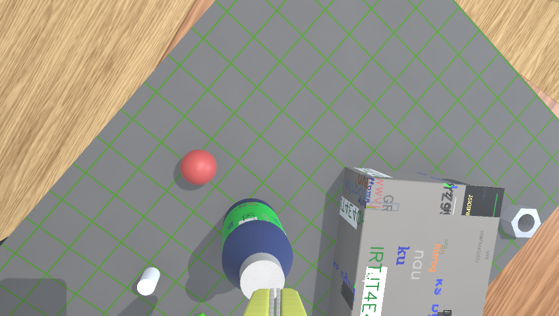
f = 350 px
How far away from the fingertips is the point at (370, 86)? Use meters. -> 0.266 m
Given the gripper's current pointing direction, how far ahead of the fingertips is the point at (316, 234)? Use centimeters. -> 20.2 cm
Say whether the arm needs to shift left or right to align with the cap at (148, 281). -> Left
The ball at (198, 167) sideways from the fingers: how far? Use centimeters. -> Left by 7.0 cm
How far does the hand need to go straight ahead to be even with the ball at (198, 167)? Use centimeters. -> 17.3 cm
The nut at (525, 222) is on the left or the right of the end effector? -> Right
